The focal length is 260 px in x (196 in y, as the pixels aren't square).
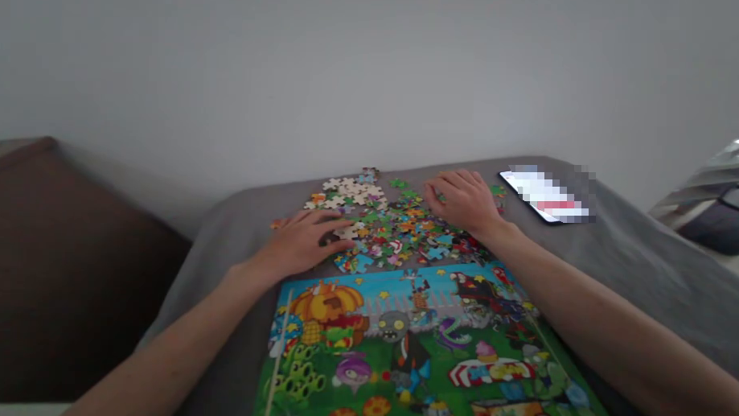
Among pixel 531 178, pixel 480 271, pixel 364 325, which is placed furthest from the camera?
pixel 531 178

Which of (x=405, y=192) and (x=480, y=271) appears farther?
(x=405, y=192)

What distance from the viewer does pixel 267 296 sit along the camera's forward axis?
350mm

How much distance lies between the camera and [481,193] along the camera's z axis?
346mm

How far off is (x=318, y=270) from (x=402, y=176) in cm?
27.0

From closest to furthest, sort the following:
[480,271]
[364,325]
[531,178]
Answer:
[364,325]
[480,271]
[531,178]

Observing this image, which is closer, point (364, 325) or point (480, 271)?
point (364, 325)

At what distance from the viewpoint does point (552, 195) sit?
45.7cm

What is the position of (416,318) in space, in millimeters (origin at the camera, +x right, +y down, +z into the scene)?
(53, 161, 314)

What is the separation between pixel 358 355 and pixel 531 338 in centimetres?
17.8

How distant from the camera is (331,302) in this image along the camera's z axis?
1.112ft

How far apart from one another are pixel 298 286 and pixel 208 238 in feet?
0.621

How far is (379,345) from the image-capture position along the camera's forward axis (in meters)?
0.298

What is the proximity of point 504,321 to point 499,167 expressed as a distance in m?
0.349

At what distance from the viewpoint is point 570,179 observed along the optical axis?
0.446 m

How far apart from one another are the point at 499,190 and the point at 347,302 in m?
0.338

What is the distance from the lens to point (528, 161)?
1.572 ft

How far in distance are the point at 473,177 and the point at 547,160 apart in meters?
0.231

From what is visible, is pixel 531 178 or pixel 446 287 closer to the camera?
pixel 446 287

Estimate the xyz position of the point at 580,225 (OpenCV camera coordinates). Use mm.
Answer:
(315, 33, 383)

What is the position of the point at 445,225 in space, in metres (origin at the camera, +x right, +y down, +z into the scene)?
(0.117, 0.035, 0.401)

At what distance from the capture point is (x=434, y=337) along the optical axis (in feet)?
0.981

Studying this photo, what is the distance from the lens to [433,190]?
0.368m
